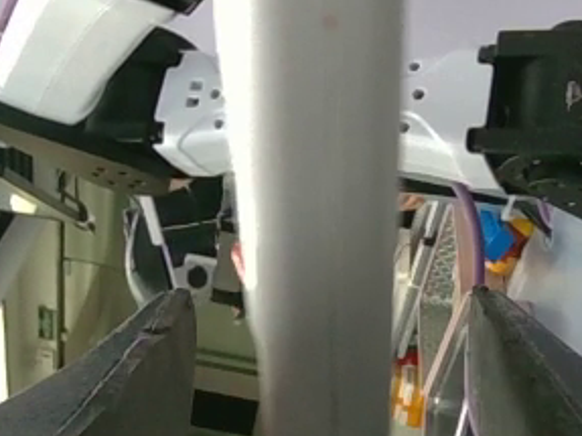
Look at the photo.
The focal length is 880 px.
* **estimated 3D distance, the surface at (437, 124) to the surface at (432, 392) (centimetres):** 54.8
* **the surface at (31, 149) range from camera (centimetres):** 50.6
* **nearest pick (the surface at (432, 392), the surface at (437, 124)):** surface at (437, 124)
* **the surface at (209, 82) range from camera (centimetres):** 49.8
* **foreground pick, the surface at (548, 266) vs the surface at (430, 63):** surface at (430, 63)
